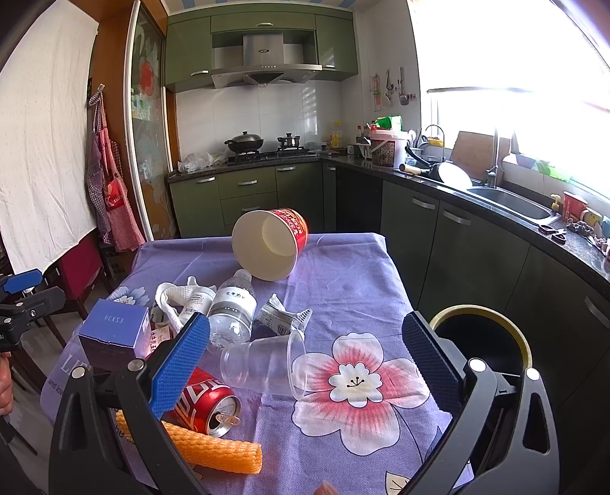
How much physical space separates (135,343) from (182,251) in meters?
0.417

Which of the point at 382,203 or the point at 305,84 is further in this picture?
the point at 305,84

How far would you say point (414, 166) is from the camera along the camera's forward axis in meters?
1.068

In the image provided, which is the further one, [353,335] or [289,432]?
[353,335]

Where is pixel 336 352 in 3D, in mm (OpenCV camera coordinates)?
(42, 137, 285)

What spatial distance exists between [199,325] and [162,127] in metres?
2.116

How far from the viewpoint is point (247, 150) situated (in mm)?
1901

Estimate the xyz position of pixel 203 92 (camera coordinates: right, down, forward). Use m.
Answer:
(-0.986, -1.522, 1.785)

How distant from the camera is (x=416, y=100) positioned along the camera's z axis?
4.398ft

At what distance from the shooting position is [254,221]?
428 millimetres

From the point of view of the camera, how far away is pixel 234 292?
322mm

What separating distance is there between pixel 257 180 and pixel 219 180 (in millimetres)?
306

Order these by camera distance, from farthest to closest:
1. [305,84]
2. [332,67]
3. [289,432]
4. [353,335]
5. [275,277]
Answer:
[305,84] → [332,67] → [275,277] → [353,335] → [289,432]

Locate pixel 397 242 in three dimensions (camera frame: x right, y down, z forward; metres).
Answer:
(0.460, -0.028, 1.108)

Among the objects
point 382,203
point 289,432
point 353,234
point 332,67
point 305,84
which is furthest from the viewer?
point 305,84

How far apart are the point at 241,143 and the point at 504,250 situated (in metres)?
1.951

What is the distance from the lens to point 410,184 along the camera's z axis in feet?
3.026

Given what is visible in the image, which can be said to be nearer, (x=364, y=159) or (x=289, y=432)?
(x=289, y=432)

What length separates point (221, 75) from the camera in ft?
4.814

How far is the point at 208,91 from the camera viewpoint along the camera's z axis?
1795 millimetres

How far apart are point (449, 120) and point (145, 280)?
182.4 centimetres

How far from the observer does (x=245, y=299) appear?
0.323m

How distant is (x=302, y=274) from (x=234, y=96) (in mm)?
2213
